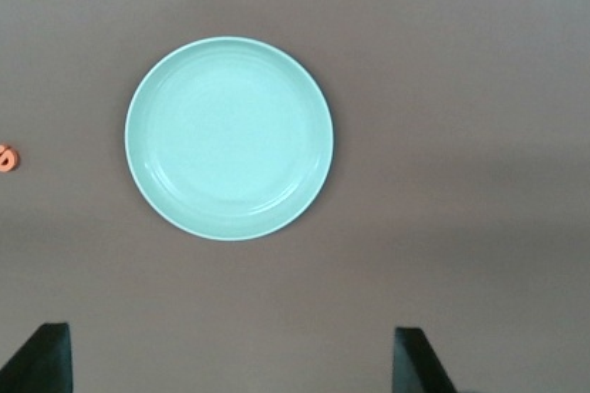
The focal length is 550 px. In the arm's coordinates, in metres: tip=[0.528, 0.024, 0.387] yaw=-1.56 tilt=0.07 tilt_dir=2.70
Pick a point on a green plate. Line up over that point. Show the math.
Green plate: pixel (229, 138)
Where the gripper would land: (270, 131)
Error right in the picture ≈ -0.040 m
Error up in the picture ≈ -0.007 m
Picture right, in the arm's axes = (cos(yaw), sin(yaw)) = (cos(-1.56), sin(-1.56)) = (0.011, -1.000)
Picture up, in the arm's axes = (-sin(yaw), cos(yaw)) = (1.000, 0.011)
Move = error right · picture right + error up · picture up = -0.040 · (0.011, -1.000) + (-0.007) · (1.000, 0.011) = (-0.007, 0.040) m
New position = tip + move = (0.528, 0.024) + (-0.007, 0.040) = (0.521, 0.064) m
Distance to move = √((-0.007)² + 0.040²) = 0.041 m
Lined up before the move (within 0.02 m)? 0.041 ≥ 0.02, so no
